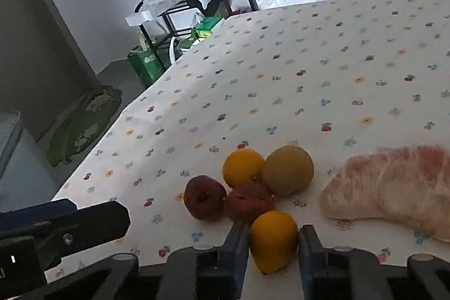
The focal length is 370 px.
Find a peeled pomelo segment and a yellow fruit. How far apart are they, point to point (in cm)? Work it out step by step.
Peeled pomelo segment: pixel (427, 188), depth ≈ 15.7 cm
Yellow fruit: pixel (242, 168), depth ≈ 20.1 cm
Offset across the image ≈ 8.7 cm
Depth offset = 20.1 - 15.7 = 4.4 cm
Distance = sqrt(offset across the image^2 + depth offset^2) = sqrt(8.7^2 + 4.4^2) = 9.7 cm
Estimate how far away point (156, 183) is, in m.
0.246
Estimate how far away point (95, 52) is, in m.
2.454
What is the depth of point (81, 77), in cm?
244.3
